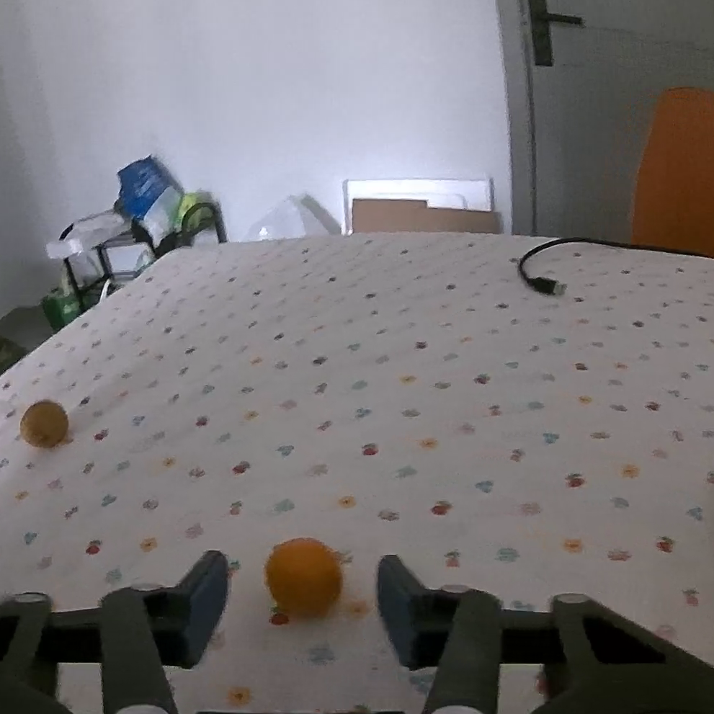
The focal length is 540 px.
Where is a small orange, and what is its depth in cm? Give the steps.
Pixel: (303, 569)
Edge pixels: (303, 538), (303, 616)
Size in pixels = 616 - 538 = 78 px
True size ≈ 2.6 cm
Distance = focal length × true size / size in pixels = 540 × 2.6 / 78 = 18.0 cm
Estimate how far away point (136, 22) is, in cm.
138.1
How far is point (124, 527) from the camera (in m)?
0.219
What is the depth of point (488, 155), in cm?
135.8
